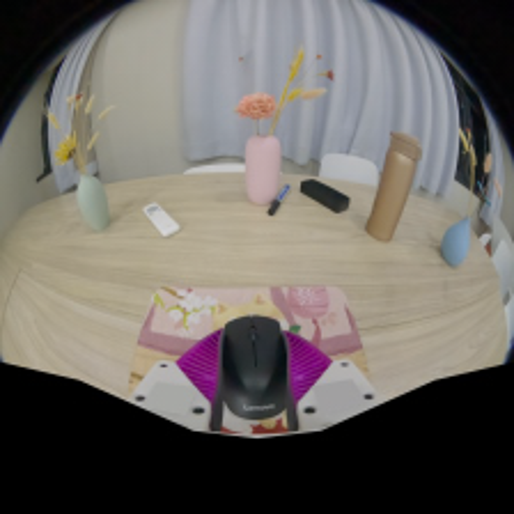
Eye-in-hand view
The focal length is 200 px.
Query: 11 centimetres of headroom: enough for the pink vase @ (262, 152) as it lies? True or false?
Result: False
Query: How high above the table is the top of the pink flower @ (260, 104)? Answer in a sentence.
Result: The top of the pink flower @ (260, 104) is 23.1 centimetres above the table.
